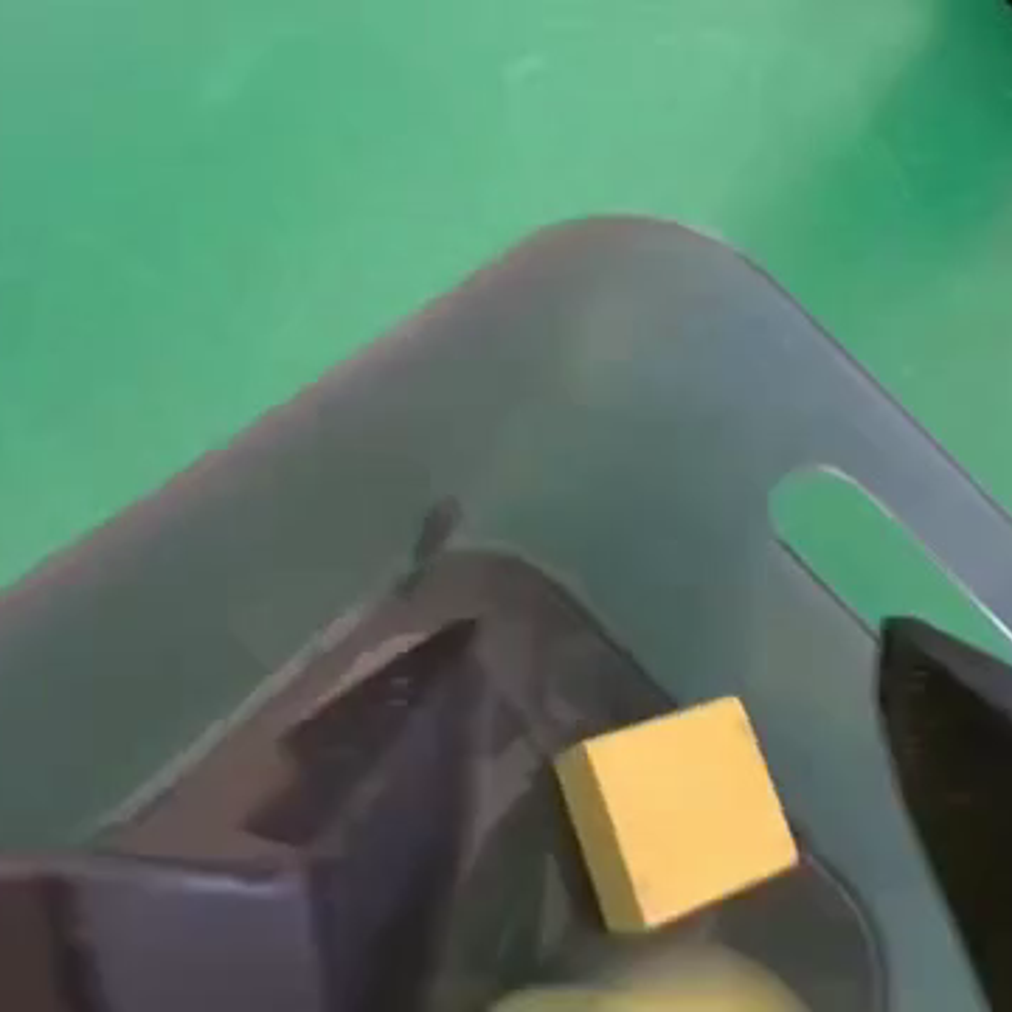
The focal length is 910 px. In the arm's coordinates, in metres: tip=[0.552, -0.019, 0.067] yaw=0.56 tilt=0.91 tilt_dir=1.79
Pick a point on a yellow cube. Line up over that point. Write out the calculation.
Yellow cube: pixel (673, 819)
Where the gripper would land: (514, 776)
Offset right in the picture ~ 0.016 m
Offset up in the picture ~ -0.010 m
Picture right, in the arm's axes = (cos(yaw), sin(yaw)) = (cos(0.56), sin(0.56)) = (0.847, 0.531)
Picture up, in the arm's axes = (-sin(yaw), cos(yaw)) = (-0.531, 0.847)
Move = offset right * picture right + offset up * picture up = 0.016 * (0.847, 0.531) + (-0.010) * (-0.531, 0.847) = (0.019, 0.000) m
Target = tip + move = (0.552, -0.019) + (0.019, 0.000) = (0.571, -0.019) m
Length of the move = sqrt(0.019**2 + 0.000**2) = 0.019 m
Lined up before moving (within 0.02 m)? 0.019 < 0.02, so yes
